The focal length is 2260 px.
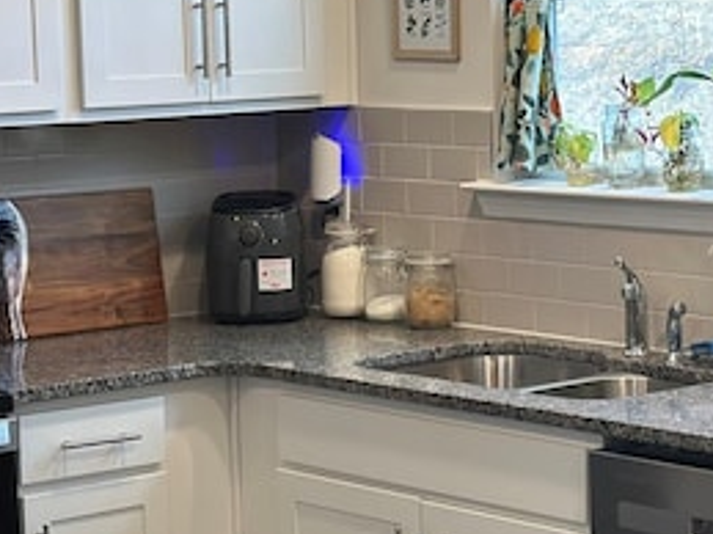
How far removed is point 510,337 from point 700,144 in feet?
1.92

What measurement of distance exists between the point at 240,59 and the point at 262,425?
85 cm

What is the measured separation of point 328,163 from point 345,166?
2.5 inches

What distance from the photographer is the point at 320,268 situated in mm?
5045

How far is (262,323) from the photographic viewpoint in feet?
16.1

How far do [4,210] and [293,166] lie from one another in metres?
0.79

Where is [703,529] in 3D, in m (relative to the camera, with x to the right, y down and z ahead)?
(0.54, 0.41, 3.51)

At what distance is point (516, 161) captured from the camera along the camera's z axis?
4.67 meters

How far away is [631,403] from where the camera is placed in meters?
3.79

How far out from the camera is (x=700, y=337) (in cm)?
428

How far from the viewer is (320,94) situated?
4947 mm

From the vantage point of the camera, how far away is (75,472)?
424 centimetres

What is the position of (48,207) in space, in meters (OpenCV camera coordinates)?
(-0.66, -0.13, 4.87)

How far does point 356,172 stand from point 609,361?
912 millimetres

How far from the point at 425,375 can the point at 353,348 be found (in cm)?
17

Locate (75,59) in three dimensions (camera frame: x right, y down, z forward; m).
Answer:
(-0.56, -0.42, 4.56)

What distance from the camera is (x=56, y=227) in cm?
487

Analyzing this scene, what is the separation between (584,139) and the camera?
4.56 m

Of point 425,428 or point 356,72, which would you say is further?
point 356,72
